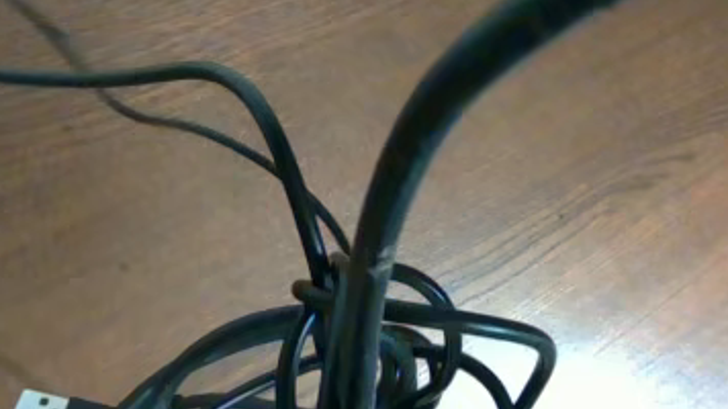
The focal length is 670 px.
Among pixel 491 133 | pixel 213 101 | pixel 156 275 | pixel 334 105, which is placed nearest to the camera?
pixel 156 275

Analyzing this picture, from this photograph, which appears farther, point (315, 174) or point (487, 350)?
point (487, 350)

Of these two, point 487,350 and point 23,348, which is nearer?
point 23,348

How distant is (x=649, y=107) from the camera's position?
0.488 metres

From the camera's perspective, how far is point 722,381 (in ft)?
1.544

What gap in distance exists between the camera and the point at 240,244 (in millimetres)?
339

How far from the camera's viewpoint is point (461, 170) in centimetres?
40.7

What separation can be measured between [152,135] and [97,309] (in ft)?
0.295

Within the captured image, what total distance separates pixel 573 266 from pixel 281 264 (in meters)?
0.197

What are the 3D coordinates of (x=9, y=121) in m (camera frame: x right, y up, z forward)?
(-0.165, 0.038, 0.303)

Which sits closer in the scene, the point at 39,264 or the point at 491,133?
the point at 39,264

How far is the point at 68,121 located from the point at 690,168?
41.9 cm

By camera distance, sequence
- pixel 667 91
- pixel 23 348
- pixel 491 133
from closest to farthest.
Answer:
pixel 23 348 < pixel 491 133 < pixel 667 91

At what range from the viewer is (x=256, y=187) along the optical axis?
1.143 ft

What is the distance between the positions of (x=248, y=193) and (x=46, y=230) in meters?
0.100

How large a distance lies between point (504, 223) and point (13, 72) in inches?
11.09

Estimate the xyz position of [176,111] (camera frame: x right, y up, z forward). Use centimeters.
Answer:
(-9.6, 4.7, 33.9)

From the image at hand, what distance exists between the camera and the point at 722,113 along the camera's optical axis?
20.54 inches

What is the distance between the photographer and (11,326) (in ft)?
0.937

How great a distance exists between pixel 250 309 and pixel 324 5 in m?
0.179

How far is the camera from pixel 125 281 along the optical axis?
0.311 meters

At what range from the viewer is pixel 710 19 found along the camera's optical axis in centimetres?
53.6

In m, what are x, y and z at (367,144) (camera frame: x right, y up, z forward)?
(0.001, 0.034, 0.382)
